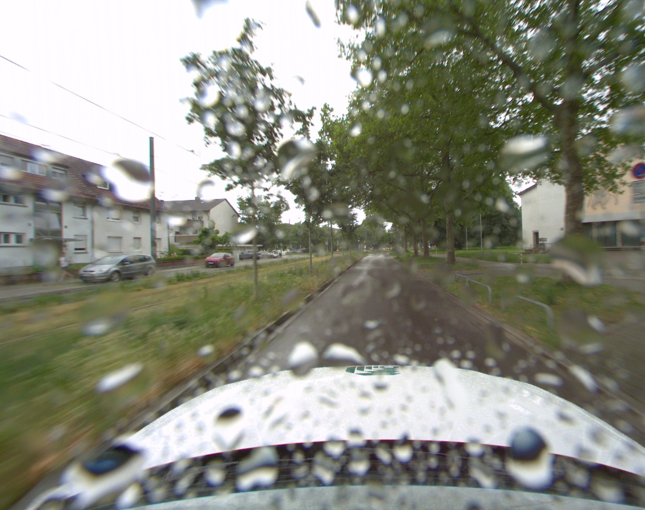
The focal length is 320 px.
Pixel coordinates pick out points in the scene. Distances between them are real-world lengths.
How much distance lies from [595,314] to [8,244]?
32.8 m

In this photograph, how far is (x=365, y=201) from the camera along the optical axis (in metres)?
37.3

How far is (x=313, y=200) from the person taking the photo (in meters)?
15.0

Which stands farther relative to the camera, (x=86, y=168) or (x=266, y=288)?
(x=86, y=168)

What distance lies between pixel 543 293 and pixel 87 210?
114ft

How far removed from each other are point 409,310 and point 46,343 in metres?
6.06

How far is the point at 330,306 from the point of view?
337 inches

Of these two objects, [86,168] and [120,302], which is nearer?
[120,302]

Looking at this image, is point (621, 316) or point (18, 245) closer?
point (621, 316)

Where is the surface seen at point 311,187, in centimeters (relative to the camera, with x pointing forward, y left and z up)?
(1492, 40, 307)

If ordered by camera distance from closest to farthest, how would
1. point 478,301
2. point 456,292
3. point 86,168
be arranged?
point 478,301 → point 456,292 → point 86,168

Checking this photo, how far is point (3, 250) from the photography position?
24761 millimetres

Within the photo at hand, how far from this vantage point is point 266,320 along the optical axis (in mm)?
6519

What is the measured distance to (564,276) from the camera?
29.7 feet

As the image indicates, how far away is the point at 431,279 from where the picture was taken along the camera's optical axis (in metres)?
13.9

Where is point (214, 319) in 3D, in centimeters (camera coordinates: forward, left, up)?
(511, 154, -93)

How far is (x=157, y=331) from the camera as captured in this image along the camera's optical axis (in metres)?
3.90

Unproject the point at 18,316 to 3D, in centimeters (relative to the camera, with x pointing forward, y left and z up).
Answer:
(993, 791, -158)

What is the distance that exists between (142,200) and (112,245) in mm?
6814

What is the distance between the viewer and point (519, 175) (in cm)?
2177

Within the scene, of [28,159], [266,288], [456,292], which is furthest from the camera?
[28,159]

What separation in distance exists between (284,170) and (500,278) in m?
9.66

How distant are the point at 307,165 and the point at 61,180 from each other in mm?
29650
